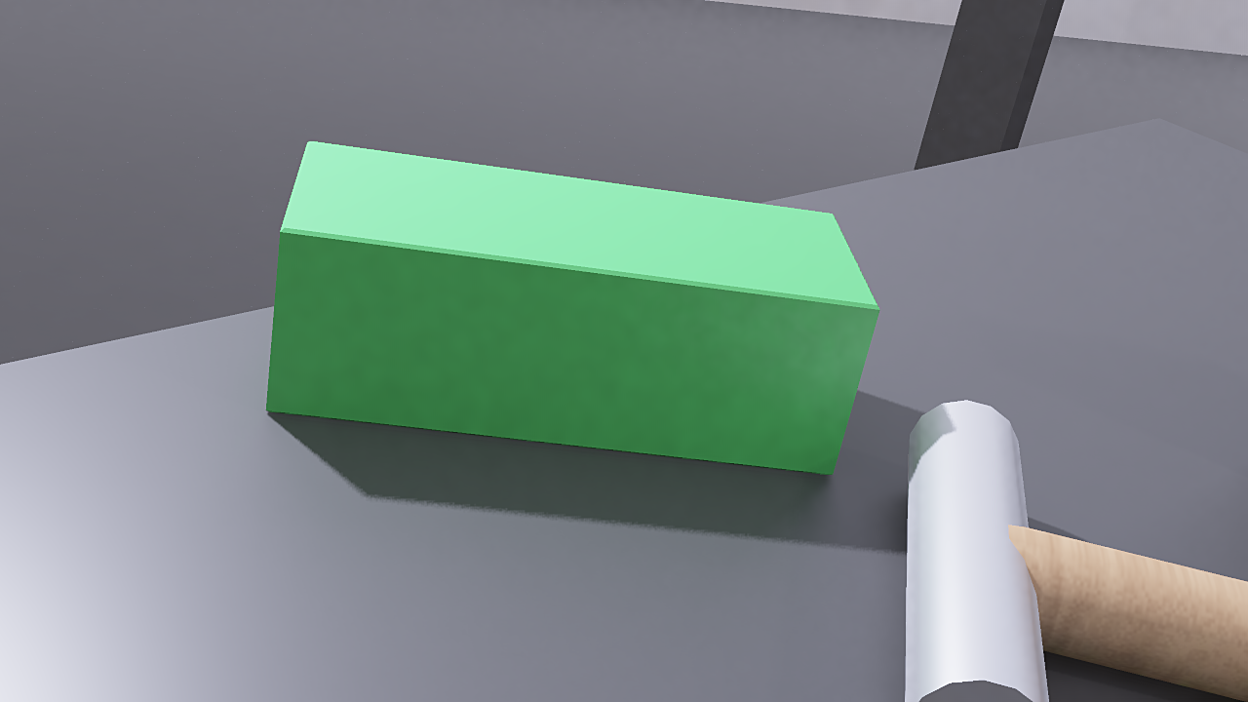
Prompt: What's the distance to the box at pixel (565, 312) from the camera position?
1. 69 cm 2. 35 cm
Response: 2

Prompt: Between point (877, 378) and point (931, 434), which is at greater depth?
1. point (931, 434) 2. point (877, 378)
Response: 2

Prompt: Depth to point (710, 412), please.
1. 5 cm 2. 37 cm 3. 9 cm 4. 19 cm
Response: 2

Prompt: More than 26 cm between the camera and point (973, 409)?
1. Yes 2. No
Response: 1

